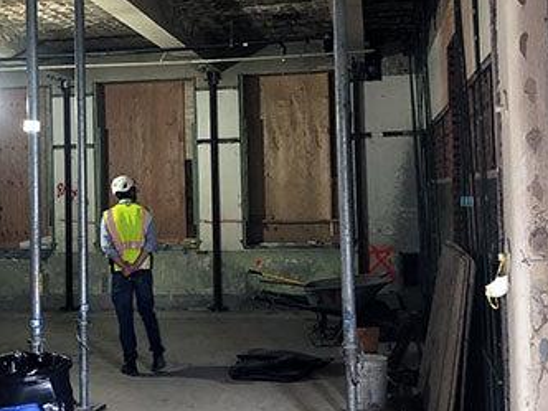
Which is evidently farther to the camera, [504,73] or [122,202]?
[122,202]

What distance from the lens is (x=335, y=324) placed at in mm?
7435

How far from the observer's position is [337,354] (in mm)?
6423

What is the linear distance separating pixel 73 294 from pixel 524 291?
706cm

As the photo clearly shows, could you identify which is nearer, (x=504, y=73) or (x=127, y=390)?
(x=504, y=73)

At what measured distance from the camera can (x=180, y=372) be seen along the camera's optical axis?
5861mm

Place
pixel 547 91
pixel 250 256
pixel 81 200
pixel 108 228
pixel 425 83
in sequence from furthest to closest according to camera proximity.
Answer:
pixel 250 256 → pixel 425 83 → pixel 108 228 → pixel 81 200 → pixel 547 91

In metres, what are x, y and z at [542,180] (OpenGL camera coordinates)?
(0.95, 0.09, -2.80)

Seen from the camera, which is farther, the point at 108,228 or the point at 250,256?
the point at 250,256

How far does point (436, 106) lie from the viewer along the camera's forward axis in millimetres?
6693

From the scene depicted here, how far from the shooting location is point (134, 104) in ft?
30.1

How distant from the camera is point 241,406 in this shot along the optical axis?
16.2 feet

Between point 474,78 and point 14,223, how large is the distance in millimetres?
6791

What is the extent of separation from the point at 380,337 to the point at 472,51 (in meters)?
2.96

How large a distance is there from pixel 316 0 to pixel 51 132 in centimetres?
380

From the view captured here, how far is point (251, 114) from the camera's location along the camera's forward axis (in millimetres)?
9125

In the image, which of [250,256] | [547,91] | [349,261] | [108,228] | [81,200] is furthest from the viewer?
[250,256]

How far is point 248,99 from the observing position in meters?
9.11

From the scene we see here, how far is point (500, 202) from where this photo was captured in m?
2.94

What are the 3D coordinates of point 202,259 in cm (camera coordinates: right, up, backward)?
(-86, -65, -903)

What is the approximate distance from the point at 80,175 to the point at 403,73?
5.03m

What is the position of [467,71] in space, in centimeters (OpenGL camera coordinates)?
(111, 77, -441)

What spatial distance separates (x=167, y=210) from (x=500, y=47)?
22.0 feet
